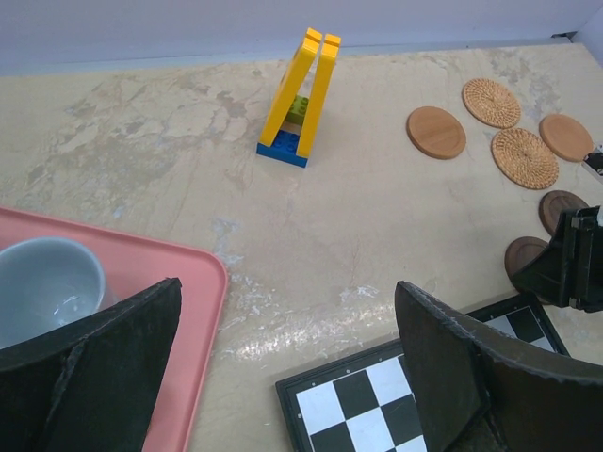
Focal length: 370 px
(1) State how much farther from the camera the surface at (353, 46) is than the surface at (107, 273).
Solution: 9.0 inches
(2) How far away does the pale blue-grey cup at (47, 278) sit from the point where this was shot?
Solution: 11.9 inches
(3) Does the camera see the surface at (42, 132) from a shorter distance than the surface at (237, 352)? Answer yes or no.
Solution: No
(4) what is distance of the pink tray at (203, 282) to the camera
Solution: 14.8 inches
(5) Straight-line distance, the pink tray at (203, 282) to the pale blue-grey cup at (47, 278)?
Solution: 5.2 inches
